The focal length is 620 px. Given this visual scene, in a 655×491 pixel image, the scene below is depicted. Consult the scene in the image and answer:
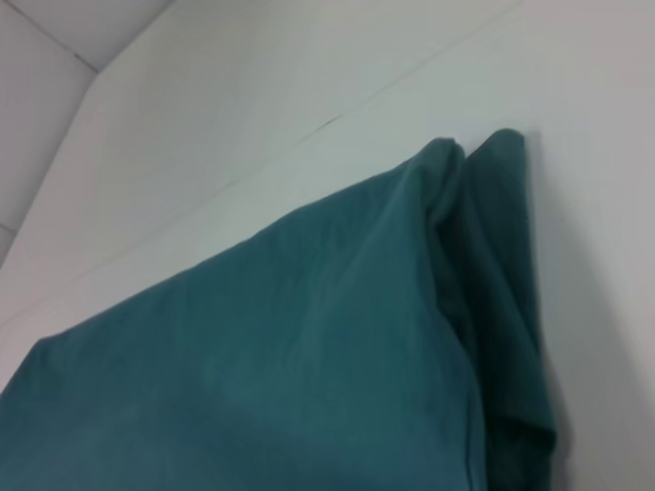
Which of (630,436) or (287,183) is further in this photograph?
(287,183)

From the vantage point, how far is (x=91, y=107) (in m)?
1.122

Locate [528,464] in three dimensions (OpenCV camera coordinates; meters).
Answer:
(0.070, 0.077, 0.224)

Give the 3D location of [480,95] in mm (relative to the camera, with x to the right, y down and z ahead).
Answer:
(85, -89, 361)

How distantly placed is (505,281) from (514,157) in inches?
2.80

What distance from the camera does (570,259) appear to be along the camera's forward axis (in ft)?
0.854

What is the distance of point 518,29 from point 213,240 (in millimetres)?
277

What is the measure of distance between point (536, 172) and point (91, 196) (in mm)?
675

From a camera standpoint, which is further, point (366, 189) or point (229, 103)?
point (229, 103)

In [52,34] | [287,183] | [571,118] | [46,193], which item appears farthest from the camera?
[52,34]

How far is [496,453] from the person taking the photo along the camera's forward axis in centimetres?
23.1

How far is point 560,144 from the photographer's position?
298 millimetres

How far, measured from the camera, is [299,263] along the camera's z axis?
1.229 feet

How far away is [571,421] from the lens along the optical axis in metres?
0.225

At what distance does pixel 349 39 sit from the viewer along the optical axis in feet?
1.723

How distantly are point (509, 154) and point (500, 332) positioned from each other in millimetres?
98

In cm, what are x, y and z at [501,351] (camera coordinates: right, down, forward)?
(6.7, 4.1, 24.9)

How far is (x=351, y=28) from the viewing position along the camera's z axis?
533mm

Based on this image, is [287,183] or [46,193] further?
[46,193]

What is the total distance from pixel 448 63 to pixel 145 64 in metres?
0.731

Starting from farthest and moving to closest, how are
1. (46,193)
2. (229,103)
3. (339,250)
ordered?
(46,193)
(229,103)
(339,250)

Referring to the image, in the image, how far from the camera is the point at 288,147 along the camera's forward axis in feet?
1.641

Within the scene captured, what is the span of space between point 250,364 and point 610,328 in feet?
0.642
